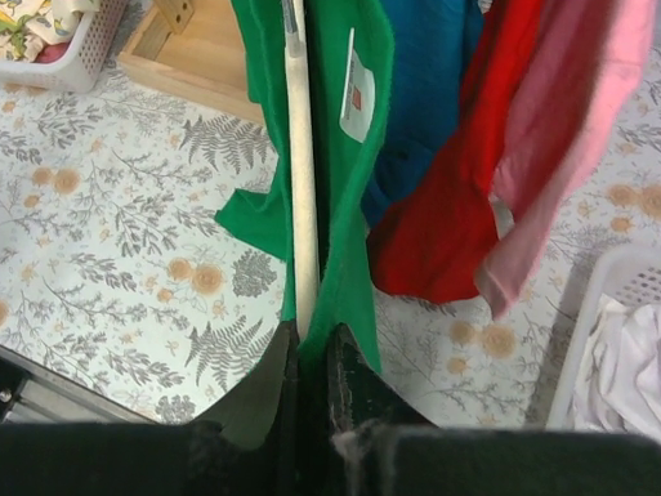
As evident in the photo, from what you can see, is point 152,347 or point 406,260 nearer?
point 406,260

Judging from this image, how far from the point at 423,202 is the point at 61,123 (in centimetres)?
62.0

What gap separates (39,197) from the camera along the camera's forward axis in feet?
2.303

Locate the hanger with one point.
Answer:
(303, 143)

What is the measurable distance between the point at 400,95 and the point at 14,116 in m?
0.673

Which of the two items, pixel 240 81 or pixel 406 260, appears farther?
pixel 240 81

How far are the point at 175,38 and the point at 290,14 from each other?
694 millimetres

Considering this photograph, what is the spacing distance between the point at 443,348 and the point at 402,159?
26.6 centimetres

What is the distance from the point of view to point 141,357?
615 mm

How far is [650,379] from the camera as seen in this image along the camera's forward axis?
0.493m

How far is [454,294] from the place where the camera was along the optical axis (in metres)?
0.478

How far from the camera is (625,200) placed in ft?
2.063

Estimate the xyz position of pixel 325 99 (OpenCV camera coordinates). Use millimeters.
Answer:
(-2, -50, 174)

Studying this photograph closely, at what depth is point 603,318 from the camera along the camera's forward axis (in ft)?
1.748

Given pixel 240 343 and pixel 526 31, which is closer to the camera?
pixel 526 31

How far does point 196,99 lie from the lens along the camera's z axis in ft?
2.361

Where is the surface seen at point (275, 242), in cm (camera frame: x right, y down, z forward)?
(-7.0, -0.6, 63.7)

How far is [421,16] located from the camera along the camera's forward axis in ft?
0.926
